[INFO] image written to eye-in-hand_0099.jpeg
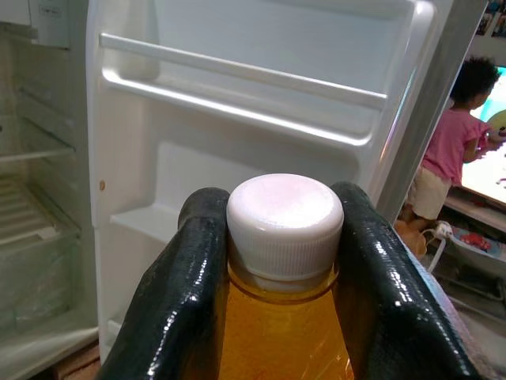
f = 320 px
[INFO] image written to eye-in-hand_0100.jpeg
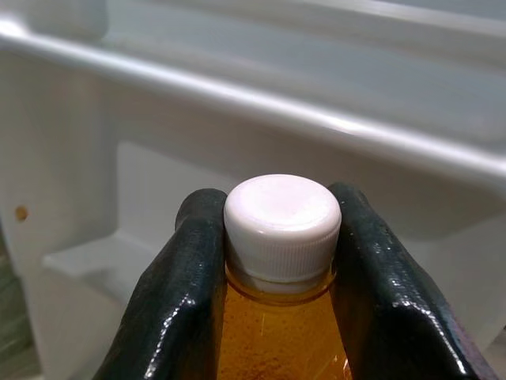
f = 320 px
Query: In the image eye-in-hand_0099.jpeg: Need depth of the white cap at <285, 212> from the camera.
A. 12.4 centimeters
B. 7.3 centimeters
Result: B.
